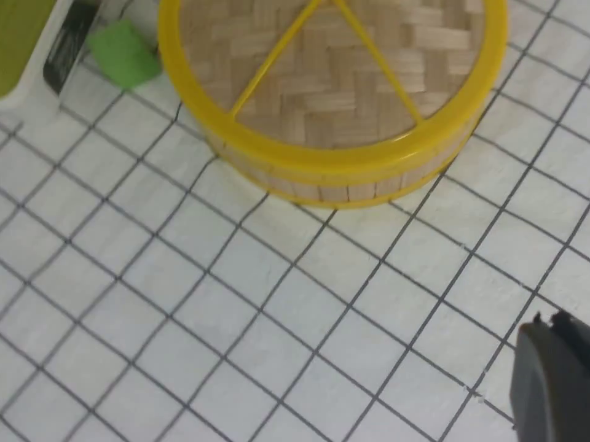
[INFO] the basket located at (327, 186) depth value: 35.7 cm
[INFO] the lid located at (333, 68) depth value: 33.6 cm
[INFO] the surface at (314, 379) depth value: 36.8 cm
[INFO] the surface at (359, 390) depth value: 36.3 cm
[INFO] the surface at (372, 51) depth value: 33.4 cm
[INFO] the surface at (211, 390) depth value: 37.4 cm
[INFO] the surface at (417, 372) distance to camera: 36.3 cm
